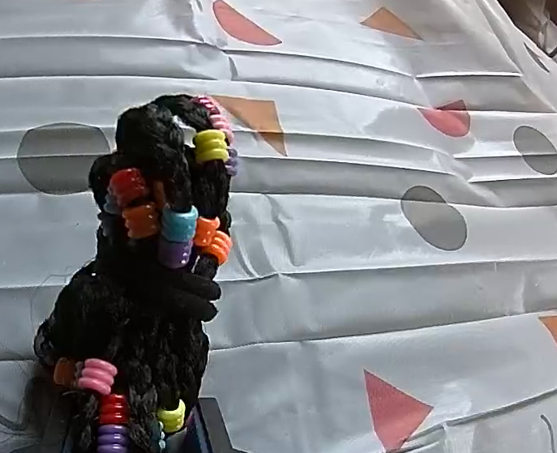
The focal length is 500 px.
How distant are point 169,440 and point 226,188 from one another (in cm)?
5.6

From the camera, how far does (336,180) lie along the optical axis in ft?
0.61

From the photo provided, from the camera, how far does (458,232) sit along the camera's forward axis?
0.20 metres

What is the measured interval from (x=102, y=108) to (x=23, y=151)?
34 mm

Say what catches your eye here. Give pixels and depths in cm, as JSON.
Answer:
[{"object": "black beaded braid", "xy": [146, 316], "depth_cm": 10.1}]

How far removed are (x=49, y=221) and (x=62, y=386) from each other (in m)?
0.05

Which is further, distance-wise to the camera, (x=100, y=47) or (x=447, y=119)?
(x=447, y=119)

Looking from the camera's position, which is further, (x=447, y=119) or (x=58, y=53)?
(x=447, y=119)

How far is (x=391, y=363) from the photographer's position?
0.492 feet

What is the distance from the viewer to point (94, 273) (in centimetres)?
10.3

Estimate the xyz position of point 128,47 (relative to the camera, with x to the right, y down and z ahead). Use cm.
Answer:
(-5.7, -7.5, 18.9)

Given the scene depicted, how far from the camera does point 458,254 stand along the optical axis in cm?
18.8

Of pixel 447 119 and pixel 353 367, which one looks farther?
pixel 447 119

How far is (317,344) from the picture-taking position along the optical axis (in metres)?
0.14

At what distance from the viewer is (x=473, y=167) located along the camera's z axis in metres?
0.23

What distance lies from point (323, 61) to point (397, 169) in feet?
0.21

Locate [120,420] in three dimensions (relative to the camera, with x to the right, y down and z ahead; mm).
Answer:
(-30, 38, 89)

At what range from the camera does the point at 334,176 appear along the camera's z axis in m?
0.19
